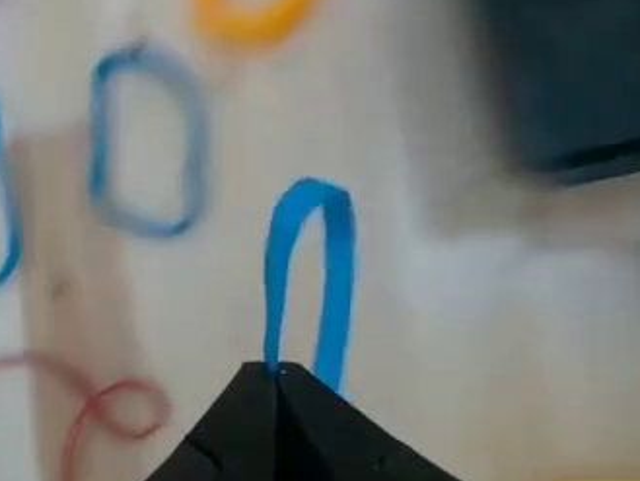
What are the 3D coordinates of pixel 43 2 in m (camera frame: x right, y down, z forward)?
(-0.105, -0.090, 0.230)

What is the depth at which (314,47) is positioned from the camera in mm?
232

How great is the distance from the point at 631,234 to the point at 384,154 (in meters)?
0.09

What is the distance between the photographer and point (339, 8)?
0.23 meters

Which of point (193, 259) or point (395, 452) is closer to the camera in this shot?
point (395, 452)

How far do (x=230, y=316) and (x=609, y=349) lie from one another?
12.6 cm

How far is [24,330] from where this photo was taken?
0.703 ft

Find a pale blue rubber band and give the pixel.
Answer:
(339, 287)

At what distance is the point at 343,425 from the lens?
0.258 feet

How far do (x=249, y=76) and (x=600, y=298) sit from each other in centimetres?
14.1

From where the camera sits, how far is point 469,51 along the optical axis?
23.5 centimetres

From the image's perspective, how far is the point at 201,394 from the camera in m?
0.21

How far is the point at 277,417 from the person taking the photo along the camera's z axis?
8.2 cm

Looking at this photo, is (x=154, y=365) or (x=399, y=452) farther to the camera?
(x=154, y=365)

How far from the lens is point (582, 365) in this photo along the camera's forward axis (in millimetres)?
223

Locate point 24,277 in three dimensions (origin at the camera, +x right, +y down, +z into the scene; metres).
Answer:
(-0.108, 0.013, 0.217)

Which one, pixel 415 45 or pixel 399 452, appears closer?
pixel 399 452
